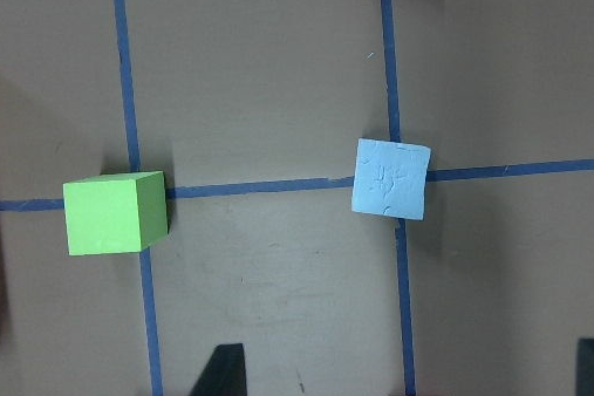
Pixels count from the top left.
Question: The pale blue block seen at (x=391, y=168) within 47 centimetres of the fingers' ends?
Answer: Yep

